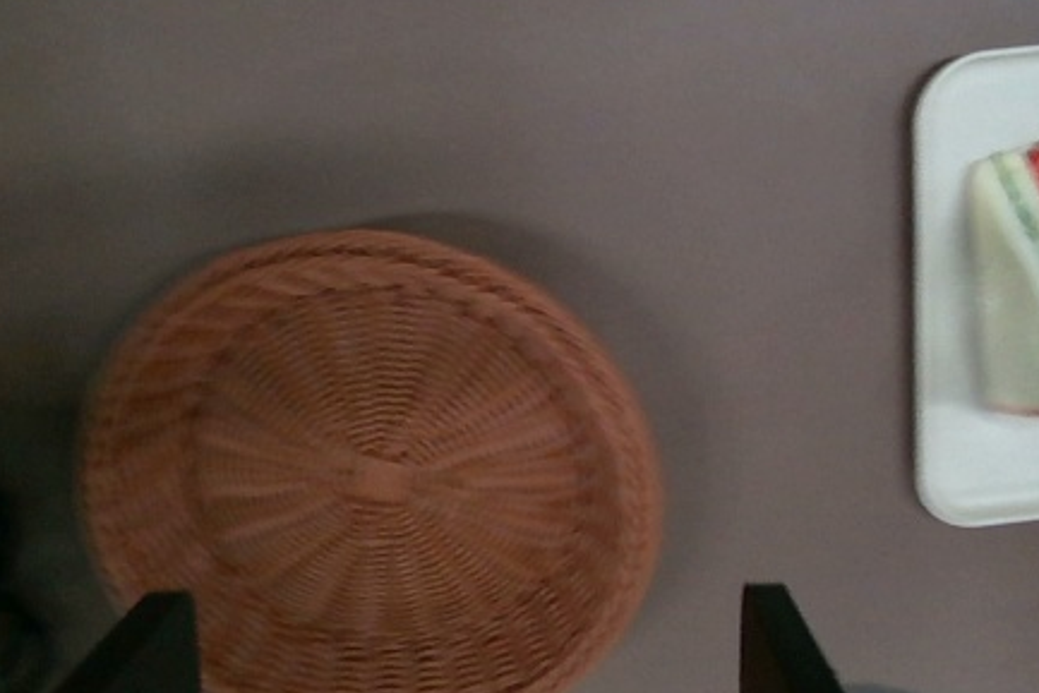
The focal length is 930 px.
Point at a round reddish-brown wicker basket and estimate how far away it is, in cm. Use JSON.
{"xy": [358, 437], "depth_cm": 50.7}
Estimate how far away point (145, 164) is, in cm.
47.8
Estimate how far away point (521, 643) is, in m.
0.524
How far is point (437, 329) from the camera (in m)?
0.487
